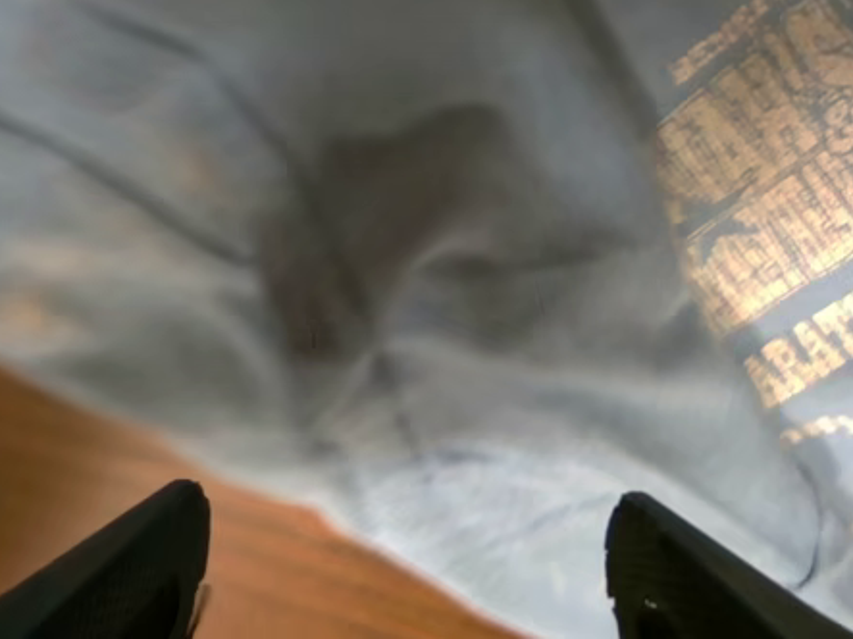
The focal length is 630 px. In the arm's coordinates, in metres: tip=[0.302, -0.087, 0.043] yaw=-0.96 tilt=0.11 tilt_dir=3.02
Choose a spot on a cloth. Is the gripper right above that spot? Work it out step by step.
Cloth: at (515, 231)
Where the gripper would land: (425, 329)
Error right in the image ≈ 0.017 m
Error up in the image ≈ 0.025 m
Image right, in the arm's axes = (cos(yaw), sin(yaw)) = (cos(-0.96), sin(-0.96)) = (0.574, -0.819)
Image up, in the arm's axes = (-sin(yaw), cos(yaw)) = (0.819, 0.574)
Move = error right × image right + error up × image up = 0.017 × (0.574, -0.819) + 0.025 × (0.819, 0.574) = (0.030, 0.000) m
Target = tip + move = (0.302, -0.087) + (0.030, 0.000) = (0.332, -0.087) m
Distance to move = √(0.030² + 0.000²) = 0.030 m
Lined up (within 0.02 m)? 0.030 ≥ 0.02, so no
